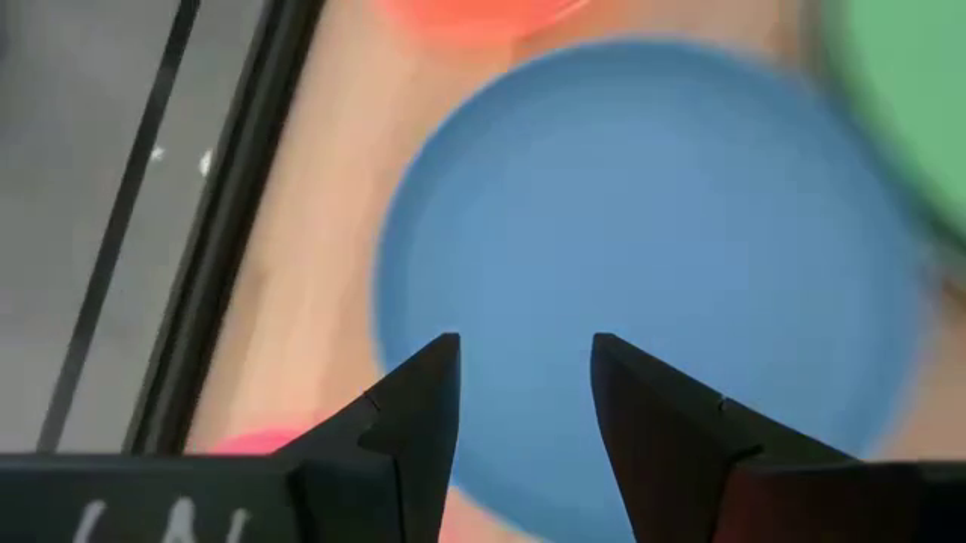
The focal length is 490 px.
In normalised coordinates running from -1 at the left edge to +1 at the right edge, is the large light blue plate at pixel (645, 198)'s horizontal coordinate negative or positive?
Positive
Which side edge, left or right, could the green plate at pixel (897, 38) reach with the shorter sideways trip?
Right
